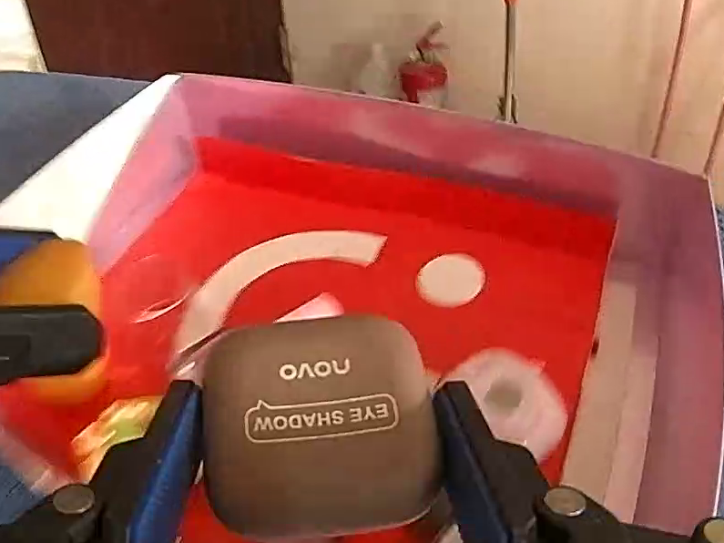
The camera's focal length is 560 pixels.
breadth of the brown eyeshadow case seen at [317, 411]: 4.6 cm
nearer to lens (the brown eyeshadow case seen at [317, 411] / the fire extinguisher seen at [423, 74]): The brown eyeshadow case
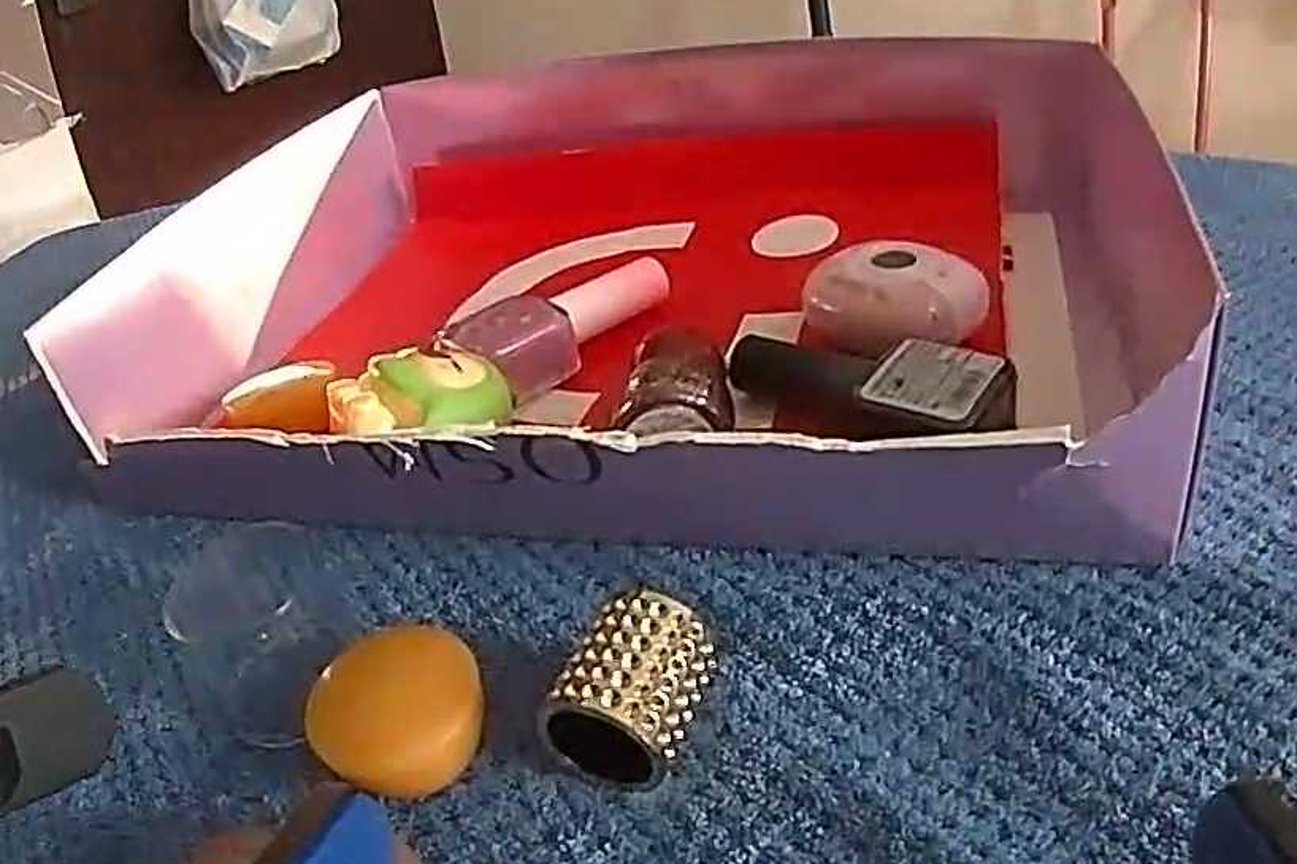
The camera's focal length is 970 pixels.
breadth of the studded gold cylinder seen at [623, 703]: 2.5 cm
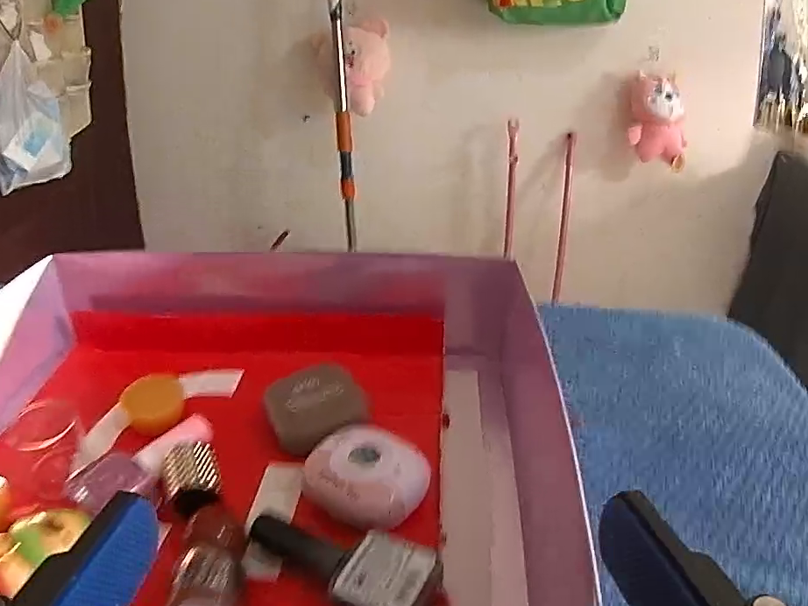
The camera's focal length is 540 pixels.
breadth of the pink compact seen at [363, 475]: 5.0 cm
